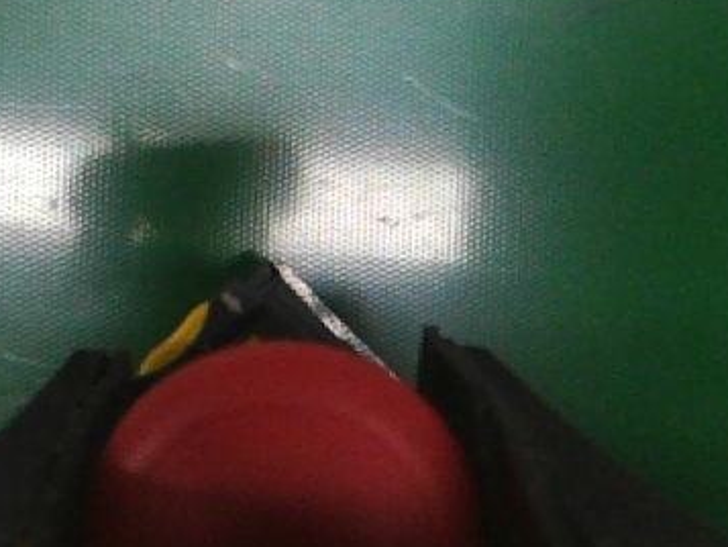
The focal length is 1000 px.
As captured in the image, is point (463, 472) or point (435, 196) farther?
point (435, 196)

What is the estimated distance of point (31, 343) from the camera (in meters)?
0.164

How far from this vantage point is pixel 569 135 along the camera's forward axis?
17.5 centimetres

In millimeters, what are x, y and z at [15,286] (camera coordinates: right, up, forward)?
(-58, -2, 163)

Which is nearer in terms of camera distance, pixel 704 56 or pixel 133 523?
pixel 133 523

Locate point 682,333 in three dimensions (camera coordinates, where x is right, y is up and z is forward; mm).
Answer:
(54, -10, 181)

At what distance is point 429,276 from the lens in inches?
6.83

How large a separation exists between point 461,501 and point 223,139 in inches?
3.27

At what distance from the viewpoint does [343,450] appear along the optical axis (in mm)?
100

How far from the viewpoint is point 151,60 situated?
0.164m

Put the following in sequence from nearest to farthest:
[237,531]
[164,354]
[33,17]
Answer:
[237,531] → [164,354] → [33,17]

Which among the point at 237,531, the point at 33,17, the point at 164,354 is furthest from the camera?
the point at 33,17

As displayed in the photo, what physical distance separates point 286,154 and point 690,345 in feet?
0.253

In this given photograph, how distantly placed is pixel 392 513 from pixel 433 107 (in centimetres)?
8.8

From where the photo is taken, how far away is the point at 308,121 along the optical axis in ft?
0.553

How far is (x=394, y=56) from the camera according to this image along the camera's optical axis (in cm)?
17.0

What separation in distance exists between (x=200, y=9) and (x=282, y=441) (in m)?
0.091

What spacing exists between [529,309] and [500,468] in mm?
76

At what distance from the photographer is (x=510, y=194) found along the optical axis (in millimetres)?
175

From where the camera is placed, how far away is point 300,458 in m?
0.100

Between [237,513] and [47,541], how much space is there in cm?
1.9

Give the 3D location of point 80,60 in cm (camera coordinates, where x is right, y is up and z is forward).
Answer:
(-4.7, 3.6, 16.2)
